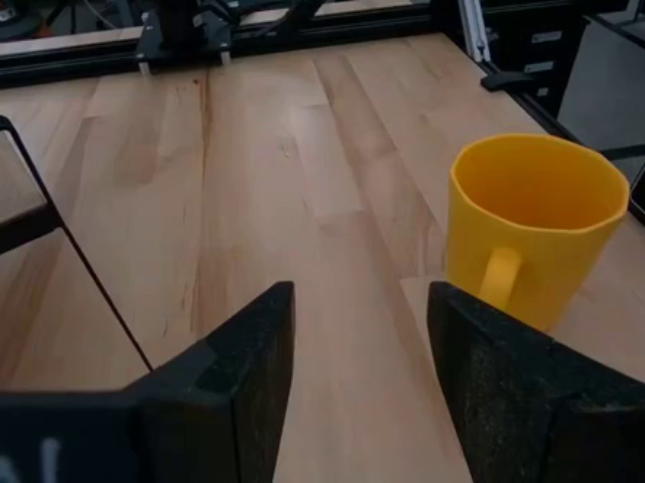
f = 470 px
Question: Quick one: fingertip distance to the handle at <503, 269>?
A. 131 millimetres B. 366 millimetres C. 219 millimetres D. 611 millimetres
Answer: A.

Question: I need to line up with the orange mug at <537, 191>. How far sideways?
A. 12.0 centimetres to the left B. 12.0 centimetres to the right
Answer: B.

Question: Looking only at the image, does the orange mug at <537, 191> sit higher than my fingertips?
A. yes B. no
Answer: A.

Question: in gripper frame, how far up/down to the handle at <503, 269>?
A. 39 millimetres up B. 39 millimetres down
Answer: B.

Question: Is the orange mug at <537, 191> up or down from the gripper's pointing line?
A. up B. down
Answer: B.

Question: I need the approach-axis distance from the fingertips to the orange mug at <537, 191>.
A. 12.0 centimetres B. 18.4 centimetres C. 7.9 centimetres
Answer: B.

